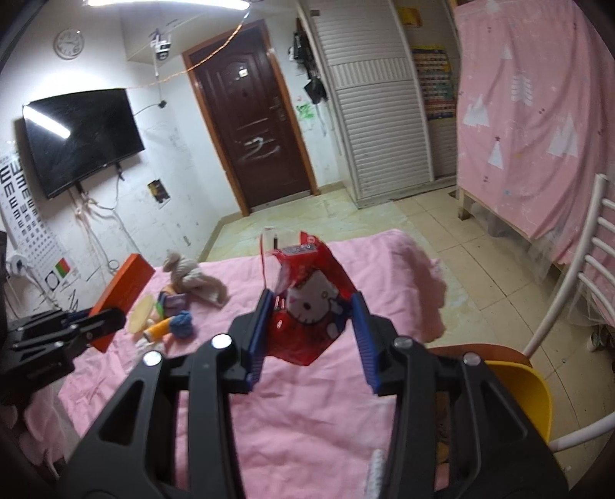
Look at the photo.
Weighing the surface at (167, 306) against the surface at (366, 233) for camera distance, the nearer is the surface at (167, 306).
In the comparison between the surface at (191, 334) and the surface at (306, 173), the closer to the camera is the surface at (191, 334).
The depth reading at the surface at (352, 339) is 20 centimeters.
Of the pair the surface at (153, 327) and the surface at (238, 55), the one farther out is the surface at (238, 55).
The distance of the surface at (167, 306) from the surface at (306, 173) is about 237 centimeters.
